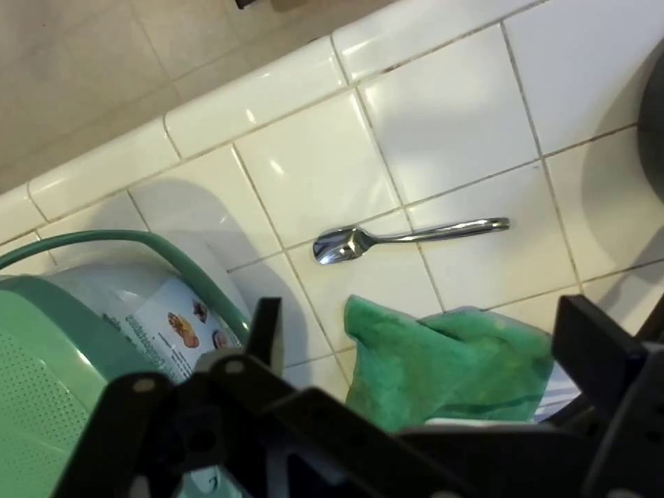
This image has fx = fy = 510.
Q1. How far from the surface at (x=59, y=443) is the surface at (x=375, y=187) in m? A rough figure will do.
A1. 0.29

Q2. Estimate the camera's range to the surface at (x=22, y=219). Use m. A rough figure will do.
A2. 0.49

Q3. How much farther into the scene does the surface at (x=494, y=149) lie than the surface at (x=59, y=443) in m? A rough figure will do.
A3. 0.13

